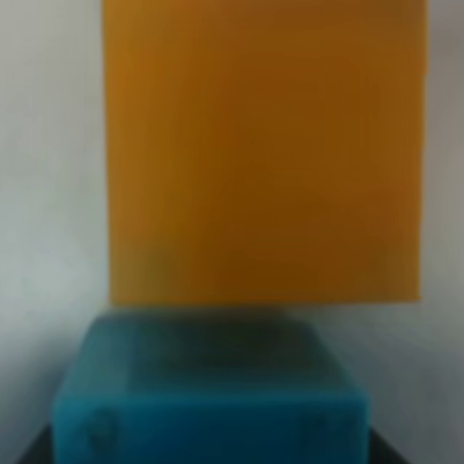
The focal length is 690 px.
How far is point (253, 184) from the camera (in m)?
0.087
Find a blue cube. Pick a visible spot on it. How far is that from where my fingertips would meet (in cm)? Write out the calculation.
Where the fingertips would meet: at (194, 461), depth ≈ 12.0 cm
Blue cube: at (211, 428), depth ≈ 8.7 cm
Ahead = object depth - fingertip depth = 8.7 - 12.0 = -3.3 cm
Right of the fingertips ≈ 0.1 cm
Down from the fingertips ≈ -1.2 cm
Distance = √(ahead² + right² + down²) = √((-3.3)² + 0.1² + (-1.2)²) = 3.5 cm
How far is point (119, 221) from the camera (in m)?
0.088
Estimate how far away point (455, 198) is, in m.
0.122
